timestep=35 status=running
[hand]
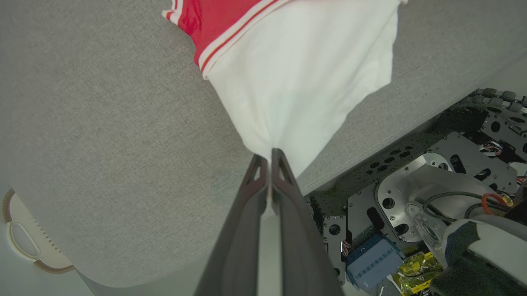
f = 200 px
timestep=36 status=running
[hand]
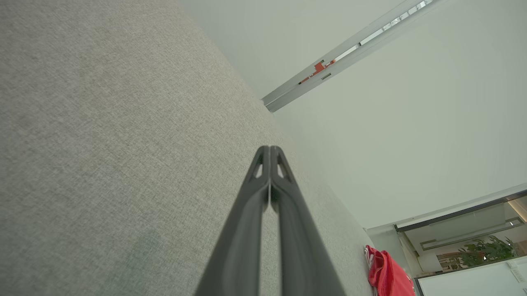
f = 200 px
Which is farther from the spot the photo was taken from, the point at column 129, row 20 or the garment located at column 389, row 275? The garment located at column 389, row 275 lies farther out.
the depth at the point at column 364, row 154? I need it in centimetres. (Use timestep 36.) 88.4 centimeters from the camera.
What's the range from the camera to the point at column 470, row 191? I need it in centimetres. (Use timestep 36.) Approximately 93.0 centimeters.
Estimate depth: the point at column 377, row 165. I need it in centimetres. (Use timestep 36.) Its depth is about 90.9 centimeters.
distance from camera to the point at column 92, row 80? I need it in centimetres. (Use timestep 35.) Around 21.1 centimeters.
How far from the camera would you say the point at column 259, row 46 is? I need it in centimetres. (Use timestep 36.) The camera is 68.0 centimeters from the point at column 259, row 46.
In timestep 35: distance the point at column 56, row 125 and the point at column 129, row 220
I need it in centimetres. Around 13.6 centimeters, point to point.
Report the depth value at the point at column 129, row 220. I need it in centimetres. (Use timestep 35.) Roughly 23.7 centimeters.
